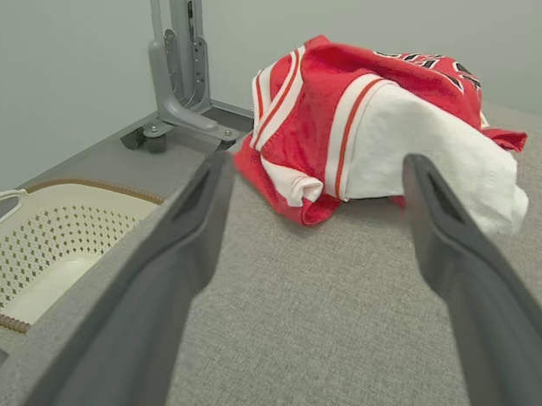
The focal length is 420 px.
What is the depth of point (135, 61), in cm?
88.7
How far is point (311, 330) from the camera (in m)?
0.231
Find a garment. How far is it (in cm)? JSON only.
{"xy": [356, 105], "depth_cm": 26.9}
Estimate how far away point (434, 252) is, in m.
0.082
